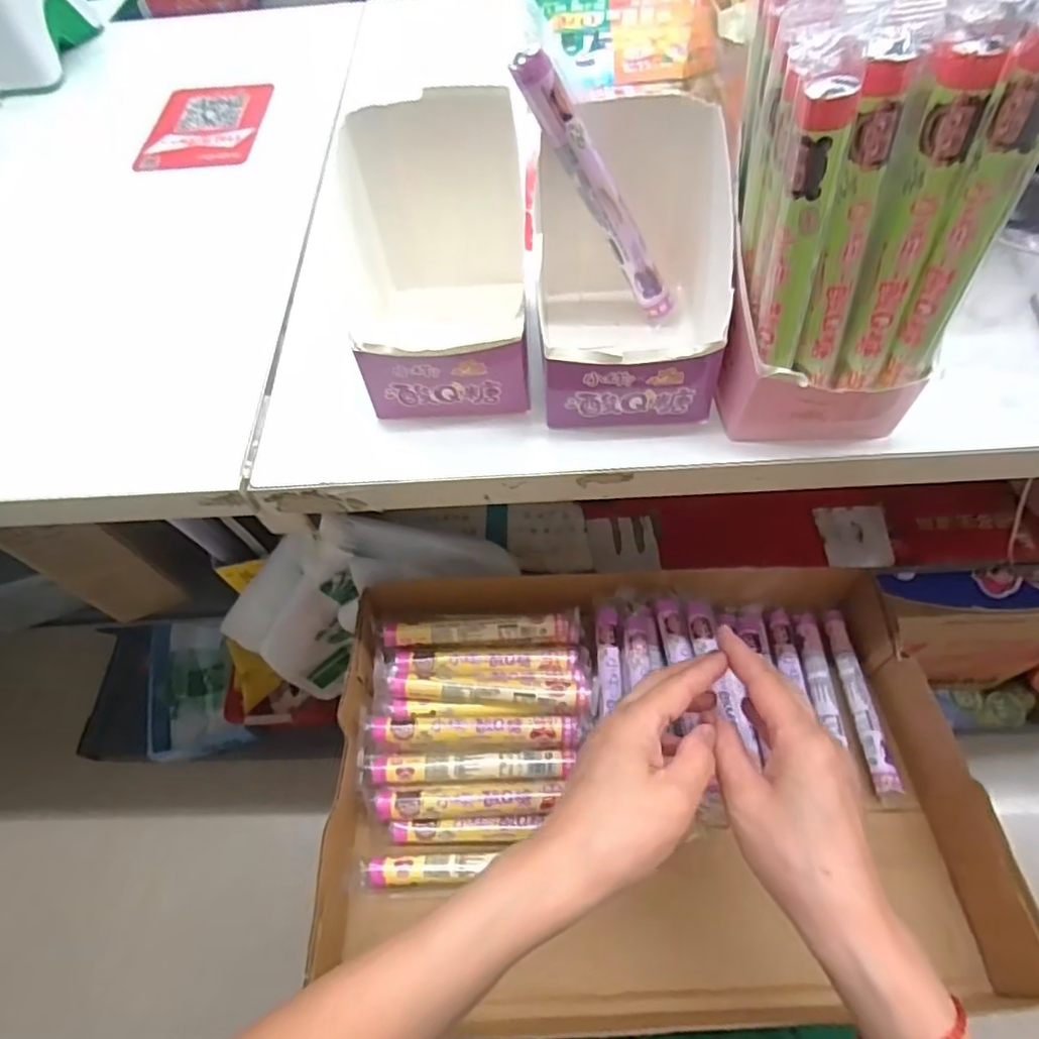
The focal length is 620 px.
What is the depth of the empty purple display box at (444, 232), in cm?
31.1
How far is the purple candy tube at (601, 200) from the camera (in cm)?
29.8
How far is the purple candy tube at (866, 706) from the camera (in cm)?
47.9
